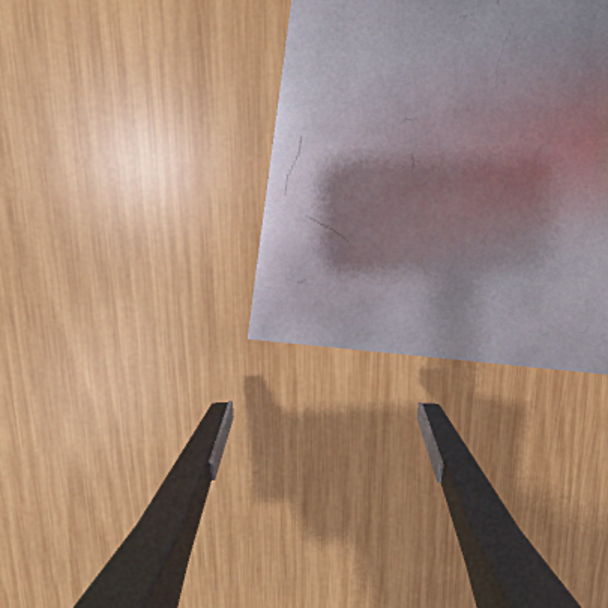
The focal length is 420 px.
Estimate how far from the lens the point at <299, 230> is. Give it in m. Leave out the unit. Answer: 0.167
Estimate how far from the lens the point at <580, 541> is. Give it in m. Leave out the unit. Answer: 0.229
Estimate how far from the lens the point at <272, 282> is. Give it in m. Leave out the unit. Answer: 0.172
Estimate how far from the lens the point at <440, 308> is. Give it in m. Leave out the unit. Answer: 0.183
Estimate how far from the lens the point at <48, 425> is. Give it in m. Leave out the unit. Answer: 0.179
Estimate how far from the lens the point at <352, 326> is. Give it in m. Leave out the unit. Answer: 0.181
